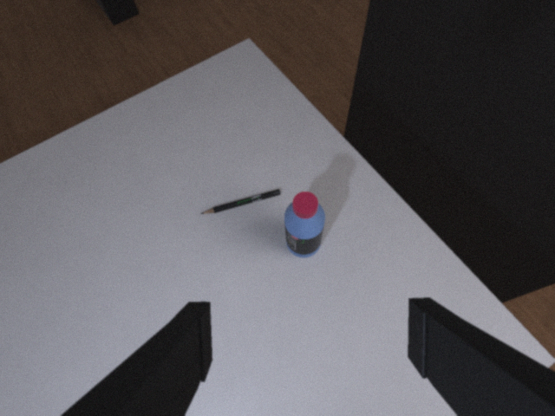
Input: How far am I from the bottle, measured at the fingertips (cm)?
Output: 30.2 cm.
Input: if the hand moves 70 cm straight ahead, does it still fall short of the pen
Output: Nope.
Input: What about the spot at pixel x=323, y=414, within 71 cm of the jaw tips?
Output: Yep.
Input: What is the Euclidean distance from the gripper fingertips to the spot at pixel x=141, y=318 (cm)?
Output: 43.2 cm.
